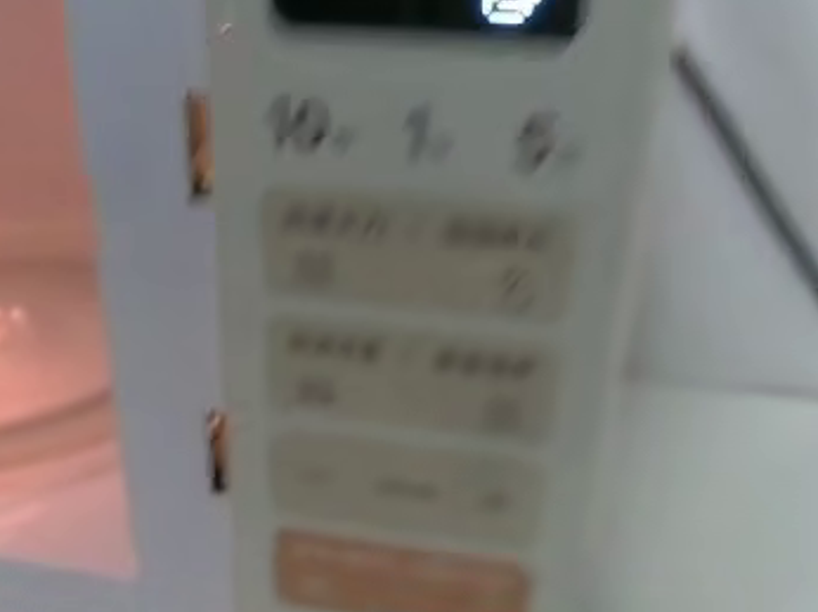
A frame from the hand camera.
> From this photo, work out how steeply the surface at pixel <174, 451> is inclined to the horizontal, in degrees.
88
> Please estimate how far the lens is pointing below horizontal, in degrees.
23
